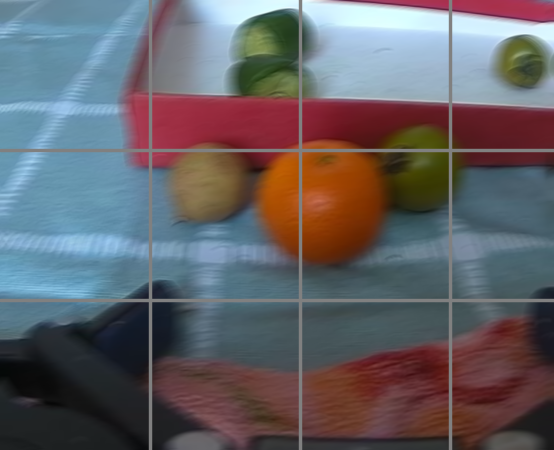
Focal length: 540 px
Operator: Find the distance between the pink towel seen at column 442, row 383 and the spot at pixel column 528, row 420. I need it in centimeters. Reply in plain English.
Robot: Somewhere around 6.3 cm.
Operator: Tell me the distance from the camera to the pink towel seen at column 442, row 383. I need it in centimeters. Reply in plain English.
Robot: Somewhere near 12.6 cm.
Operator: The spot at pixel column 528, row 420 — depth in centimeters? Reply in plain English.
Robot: It's 6.5 cm away.
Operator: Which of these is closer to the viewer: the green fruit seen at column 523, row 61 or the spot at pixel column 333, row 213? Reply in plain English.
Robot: I'd say the spot at pixel column 333, row 213.
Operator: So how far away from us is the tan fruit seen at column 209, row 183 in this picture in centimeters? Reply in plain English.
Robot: It's about 18.2 cm away.
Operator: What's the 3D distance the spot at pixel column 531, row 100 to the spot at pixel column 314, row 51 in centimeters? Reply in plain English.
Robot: I get 13.7 cm.
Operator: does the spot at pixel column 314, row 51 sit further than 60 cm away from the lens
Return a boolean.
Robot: False
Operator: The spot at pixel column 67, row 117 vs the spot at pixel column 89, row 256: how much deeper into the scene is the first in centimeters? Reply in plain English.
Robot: 7.4 cm behind.
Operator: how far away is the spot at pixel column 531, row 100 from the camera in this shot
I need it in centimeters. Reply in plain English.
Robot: Close to 29.0 cm.
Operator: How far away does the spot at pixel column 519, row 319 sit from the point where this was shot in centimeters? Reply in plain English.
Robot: Depth: 13.9 cm.
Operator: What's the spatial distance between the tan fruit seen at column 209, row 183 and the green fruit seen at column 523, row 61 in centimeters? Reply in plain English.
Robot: About 21.1 cm apart.
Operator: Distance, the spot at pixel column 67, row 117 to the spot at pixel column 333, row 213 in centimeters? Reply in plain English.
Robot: It's about 15.9 cm.
